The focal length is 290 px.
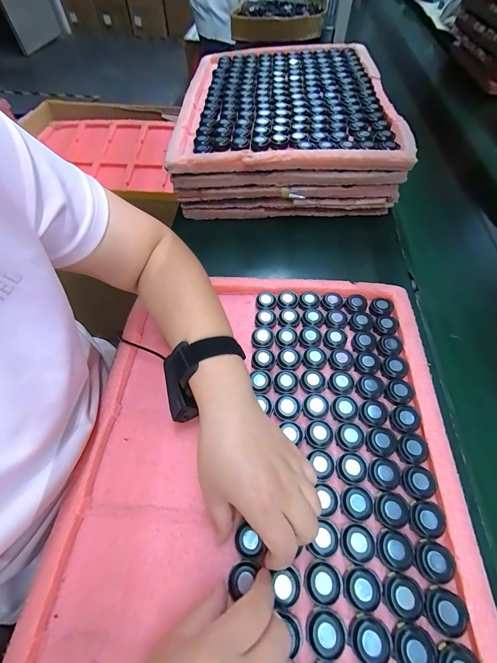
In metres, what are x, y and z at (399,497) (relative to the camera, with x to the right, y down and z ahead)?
(0.142, 0.156, 0.274)

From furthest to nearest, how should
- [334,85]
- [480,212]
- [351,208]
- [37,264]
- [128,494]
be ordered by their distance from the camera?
[480,212]
[334,85]
[351,208]
[128,494]
[37,264]

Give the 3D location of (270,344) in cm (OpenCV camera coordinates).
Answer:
(2.8, 1.7, 38.0)

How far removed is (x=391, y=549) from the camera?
253 mm

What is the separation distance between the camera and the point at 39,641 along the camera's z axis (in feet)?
0.775

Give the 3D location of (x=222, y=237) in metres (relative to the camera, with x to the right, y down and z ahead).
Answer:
(-0.051, -0.184, 0.569)

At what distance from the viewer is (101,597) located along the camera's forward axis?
25.0 cm

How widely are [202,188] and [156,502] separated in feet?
1.489

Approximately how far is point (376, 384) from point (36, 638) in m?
0.380

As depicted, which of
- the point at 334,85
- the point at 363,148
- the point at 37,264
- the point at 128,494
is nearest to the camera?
the point at 37,264

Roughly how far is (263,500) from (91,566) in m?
0.181

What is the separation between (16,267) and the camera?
0.209m

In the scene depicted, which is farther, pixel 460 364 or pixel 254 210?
pixel 254 210

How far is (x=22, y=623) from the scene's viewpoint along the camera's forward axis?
0.235m

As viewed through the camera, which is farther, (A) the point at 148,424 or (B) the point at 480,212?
(B) the point at 480,212

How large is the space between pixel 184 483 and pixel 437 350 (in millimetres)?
361

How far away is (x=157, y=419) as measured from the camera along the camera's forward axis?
33.2 cm

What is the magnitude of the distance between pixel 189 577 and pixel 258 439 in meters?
0.140

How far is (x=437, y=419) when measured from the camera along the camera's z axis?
310mm

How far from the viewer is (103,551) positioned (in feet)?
0.878

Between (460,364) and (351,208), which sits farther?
(351,208)

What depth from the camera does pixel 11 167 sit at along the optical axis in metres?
0.196

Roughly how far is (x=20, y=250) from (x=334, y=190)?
1.453 feet
